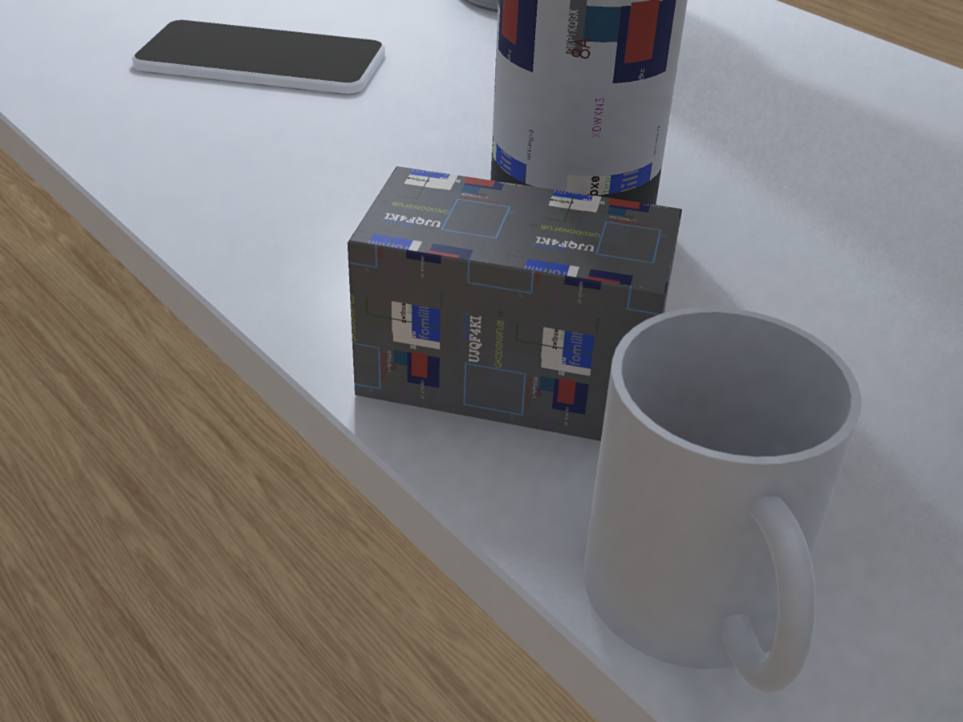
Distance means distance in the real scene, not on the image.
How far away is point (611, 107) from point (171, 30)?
0.385 meters

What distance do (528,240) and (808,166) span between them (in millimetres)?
290

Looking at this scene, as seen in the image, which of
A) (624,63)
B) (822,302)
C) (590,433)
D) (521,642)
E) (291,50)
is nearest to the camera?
(521,642)

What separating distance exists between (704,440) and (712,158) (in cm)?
29.7

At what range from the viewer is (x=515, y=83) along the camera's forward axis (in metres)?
0.512

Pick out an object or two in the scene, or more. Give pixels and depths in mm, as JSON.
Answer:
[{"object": "phone", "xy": [261, 57], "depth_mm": 721}]

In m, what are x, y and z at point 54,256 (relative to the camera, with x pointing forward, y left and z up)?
(1.787, 0.696, 0.171)

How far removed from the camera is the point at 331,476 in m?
1.411

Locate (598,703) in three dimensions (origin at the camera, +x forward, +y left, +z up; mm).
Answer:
(375, -40, -118)

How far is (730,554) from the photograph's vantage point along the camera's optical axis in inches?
12.98

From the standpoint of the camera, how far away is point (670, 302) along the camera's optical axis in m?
0.531

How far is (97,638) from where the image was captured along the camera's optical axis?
3.943 feet

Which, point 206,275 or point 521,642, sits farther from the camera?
point 206,275

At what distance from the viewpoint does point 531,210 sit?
44.2 centimetres

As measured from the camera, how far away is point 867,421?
46.7 centimetres

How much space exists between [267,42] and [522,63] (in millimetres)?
300

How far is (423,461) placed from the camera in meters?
0.438

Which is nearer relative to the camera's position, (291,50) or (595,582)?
(595,582)
